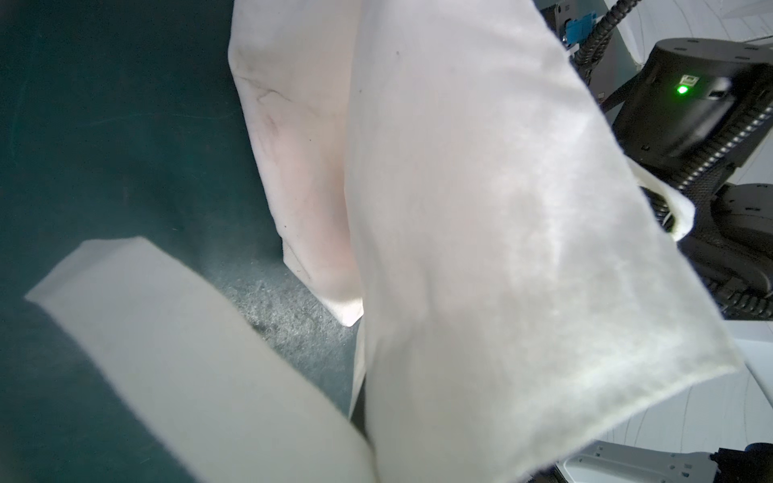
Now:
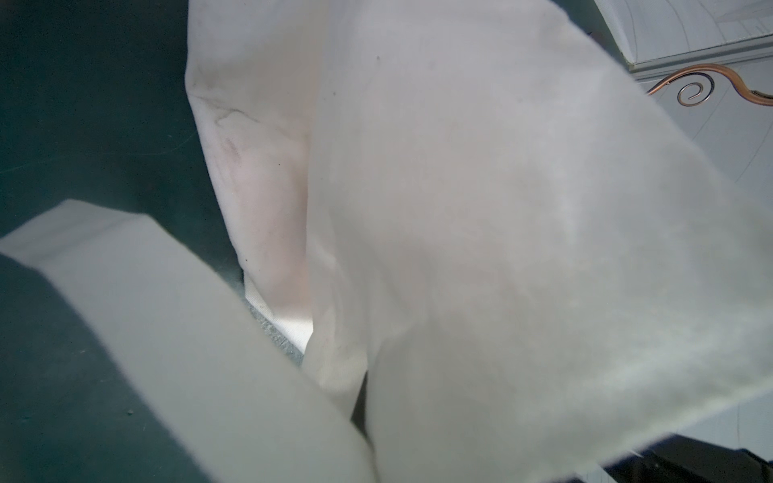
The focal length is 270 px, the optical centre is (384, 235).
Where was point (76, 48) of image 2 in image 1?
[154, 18]
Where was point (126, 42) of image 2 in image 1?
[194, 15]
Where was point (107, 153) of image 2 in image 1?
[173, 114]
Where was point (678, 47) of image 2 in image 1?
hidden
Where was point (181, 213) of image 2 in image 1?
[232, 174]
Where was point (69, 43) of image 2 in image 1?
[149, 13]
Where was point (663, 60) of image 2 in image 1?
hidden
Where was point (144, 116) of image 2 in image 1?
[205, 83]
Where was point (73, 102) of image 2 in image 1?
[149, 66]
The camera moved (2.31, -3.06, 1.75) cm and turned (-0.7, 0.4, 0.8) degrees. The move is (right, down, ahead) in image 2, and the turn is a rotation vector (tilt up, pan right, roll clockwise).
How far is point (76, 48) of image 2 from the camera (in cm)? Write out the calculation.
Match in image 1: (154, 18)
Lens distortion: small, but non-square pixels can throw off triangulation
Depth by eye: about 14.8 cm
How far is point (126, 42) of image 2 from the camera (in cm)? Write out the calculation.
Match in image 1: (194, 15)
Lens distortion: small, but non-square pixels can throw off triangulation
Depth by eye: about 15.8 cm
